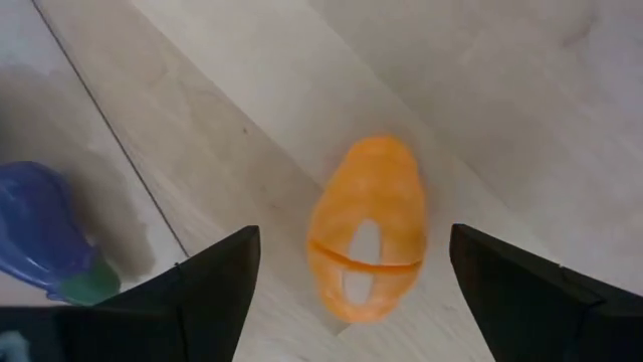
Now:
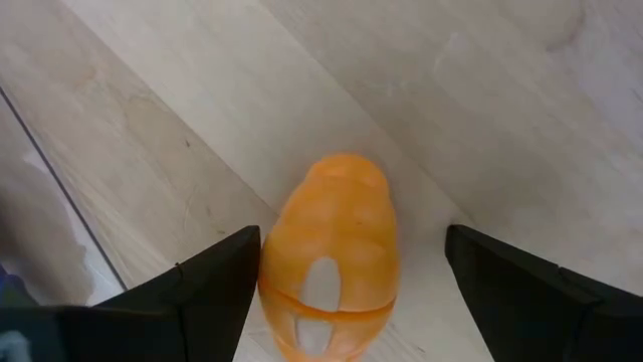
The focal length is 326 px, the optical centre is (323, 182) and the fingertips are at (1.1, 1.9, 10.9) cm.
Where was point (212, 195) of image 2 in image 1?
[266, 175]
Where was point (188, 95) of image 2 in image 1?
[247, 87]
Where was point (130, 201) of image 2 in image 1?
[192, 182]
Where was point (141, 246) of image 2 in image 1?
[202, 221]
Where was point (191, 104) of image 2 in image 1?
[250, 95]
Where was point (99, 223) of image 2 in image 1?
[166, 201]
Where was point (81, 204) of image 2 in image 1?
[154, 186]
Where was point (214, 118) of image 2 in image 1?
[269, 107]
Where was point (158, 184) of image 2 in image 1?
[218, 166]
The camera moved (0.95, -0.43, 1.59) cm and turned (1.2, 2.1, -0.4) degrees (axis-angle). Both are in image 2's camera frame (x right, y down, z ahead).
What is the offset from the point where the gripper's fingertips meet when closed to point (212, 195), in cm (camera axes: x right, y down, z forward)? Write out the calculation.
Match in image 1: (266, 175)
Lens distortion: small
With the camera's turn undone = (266, 175) rotated by (-1.2, -2.1, 0.4) degrees = (254, 181)
Parallax in x = 254 − 212 = 42 px
Pixels from centre = 254 − 323 = -69 px
Depth = (focal length × move right − pixels from centre × move ahead) ÷ parallax = (326 × 0.95 − (-69) × 1.59) ÷ 42 = (309.7 − (-109.71)) ÷ 42 = 419.41 ÷ 42 = 10.0 cm
Right of the camera = (x − centre x) × depth ÷ focal length = (212 − 323) × 10.0 ÷ 326 = -3.4 cm
Down from the camera = (y − centre y) × depth ÷ focal length = (195 − 182) × 10.0 ÷ 326 = 0.4 cm
Offset = (right, down, depth) − fingertips = (-3.4, 0.4, 10.0) − (1.1, 1.9, 10.9) = (-4.5, -1.5, -0.9) cm
Between the fingers? maybe
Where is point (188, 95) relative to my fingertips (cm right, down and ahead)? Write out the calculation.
Match in image 1: (247, 87)
Lens distortion: small
With the camera's turn undone = (247, 87) rotated by (-1.2, -2.1, 0.4) degrees = (235, 93)
Parallax in x = 235 − 188 = 47 px
Pixels from centre = 235 − 323 = -88 px
Depth = (focal length × move right − pixels from centre × move ahead) ÷ parallax = (326 × 0.95 − (-88) × 1.59) ÷ 47 = (309.7 − (-139.92)) ÷ 47 = 449.62 ÷ 47 = 9.6 cm
Right of the camera = (x − centre x) × depth ÷ focal length = (188 − 323) × 9.6 ÷ 326 = -4.0 cm
Down from the camera = (y − centre y) × depth ÷ focal length = (95 − 182) × 9.6 ÷ 326 = -2.6 cm
Offset = (right, down, depth) − fingertips = (-4.0, -2.6, 9.6) − (1.1, 1.9, 10.9) = (-5.1, -4.5, -1.3) cm
Between the fingers? no
